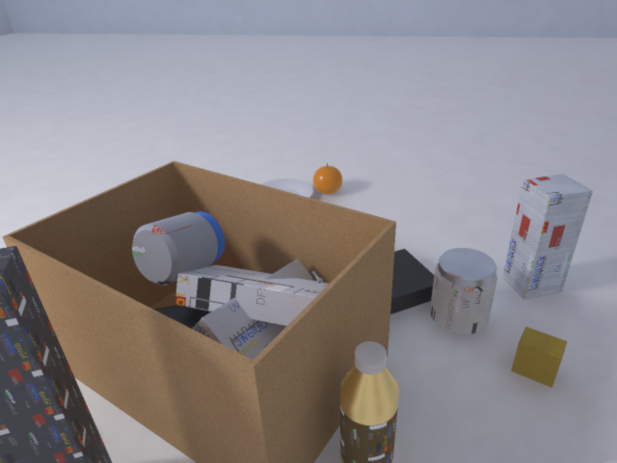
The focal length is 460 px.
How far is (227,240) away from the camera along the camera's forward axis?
2.417 feet

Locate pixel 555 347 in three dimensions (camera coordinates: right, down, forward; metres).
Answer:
(0.315, 0.148, 0.579)

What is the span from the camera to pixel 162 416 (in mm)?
522

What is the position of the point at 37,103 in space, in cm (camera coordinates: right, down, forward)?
(-109.6, -51.6, 189.7)

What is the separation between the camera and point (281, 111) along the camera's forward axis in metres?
1.685

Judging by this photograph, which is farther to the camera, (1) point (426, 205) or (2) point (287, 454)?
(1) point (426, 205)

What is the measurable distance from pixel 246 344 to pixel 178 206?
0.324m

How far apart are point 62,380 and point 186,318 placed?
0.658 ft

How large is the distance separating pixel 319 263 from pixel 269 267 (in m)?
0.101

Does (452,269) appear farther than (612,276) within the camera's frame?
No

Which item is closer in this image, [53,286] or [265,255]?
[53,286]

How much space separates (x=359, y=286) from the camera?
0.496m

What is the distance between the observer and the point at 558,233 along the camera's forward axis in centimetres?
68.3

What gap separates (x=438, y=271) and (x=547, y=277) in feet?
0.652

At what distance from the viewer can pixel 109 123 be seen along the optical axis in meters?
1.631

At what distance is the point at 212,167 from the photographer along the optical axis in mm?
1264

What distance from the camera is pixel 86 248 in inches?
25.08
